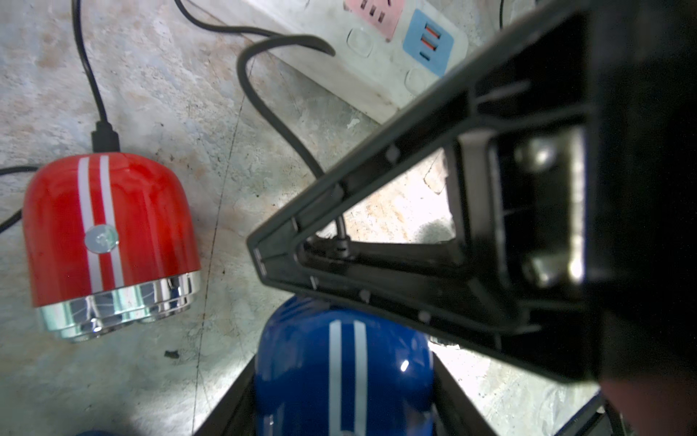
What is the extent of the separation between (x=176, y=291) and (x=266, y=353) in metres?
0.064

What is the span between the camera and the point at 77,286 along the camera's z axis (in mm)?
89

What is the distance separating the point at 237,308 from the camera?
5.38 inches

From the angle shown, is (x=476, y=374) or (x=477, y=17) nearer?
(x=476, y=374)

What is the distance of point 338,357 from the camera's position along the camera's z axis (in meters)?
0.061

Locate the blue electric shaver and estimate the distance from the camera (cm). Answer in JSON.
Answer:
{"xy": [339, 399], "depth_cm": 6.0}

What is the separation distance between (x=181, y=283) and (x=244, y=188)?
5.9 cm

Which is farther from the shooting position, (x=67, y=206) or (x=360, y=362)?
(x=67, y=206)

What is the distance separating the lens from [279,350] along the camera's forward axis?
0.063 meters

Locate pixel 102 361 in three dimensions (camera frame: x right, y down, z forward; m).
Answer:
(-0.115, 0.062, 0.115)

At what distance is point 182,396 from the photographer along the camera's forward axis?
0.409ft

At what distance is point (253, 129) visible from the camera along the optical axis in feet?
0.486

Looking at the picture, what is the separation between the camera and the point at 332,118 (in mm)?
166

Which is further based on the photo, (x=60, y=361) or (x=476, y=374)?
(x=476, y=374)

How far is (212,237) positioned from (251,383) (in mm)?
88

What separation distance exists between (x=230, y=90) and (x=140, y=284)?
10.9cm

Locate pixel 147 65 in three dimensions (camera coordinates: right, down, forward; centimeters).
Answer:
(-10.7, -8.0, 13.2)

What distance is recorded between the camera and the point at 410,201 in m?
0.182
